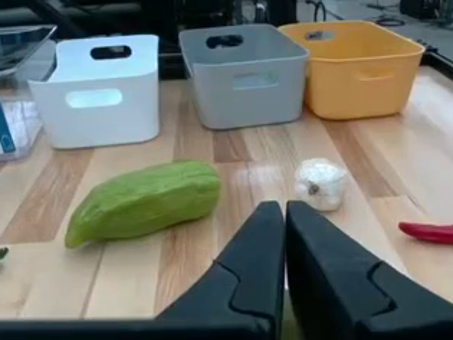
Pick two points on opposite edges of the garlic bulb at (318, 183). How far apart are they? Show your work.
True size ~ 4.0 cm
Endpoints: (296, 179), (344, 189)
Size in the image = sqrt((344 - 296)**2 + (189 - 179)**2) = 49 px
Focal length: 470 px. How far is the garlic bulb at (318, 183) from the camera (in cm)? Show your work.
Depth = focal length * true size / size in the image = 470 * 4.0 / 49 = 38.4 cm
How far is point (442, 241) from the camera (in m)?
0.345
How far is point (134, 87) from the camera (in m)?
0.493
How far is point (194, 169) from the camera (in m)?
0.383
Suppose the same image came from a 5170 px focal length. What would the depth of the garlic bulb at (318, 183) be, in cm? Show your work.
Depth = focal length * true size / size in the image = 5170 * 4.0 / 49 = 422.0 cm
